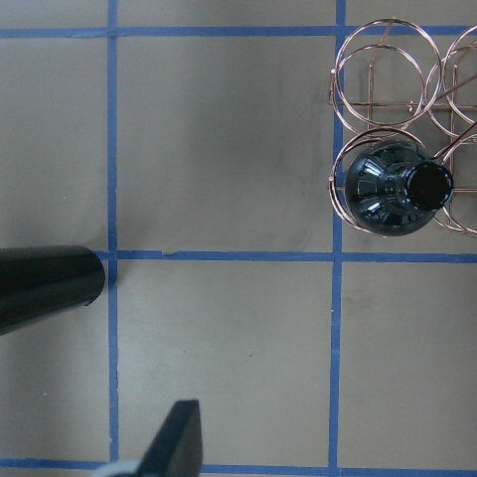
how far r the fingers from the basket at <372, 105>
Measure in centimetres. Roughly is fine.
Distance is 38 centimetres.
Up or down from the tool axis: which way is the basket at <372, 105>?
It's up.
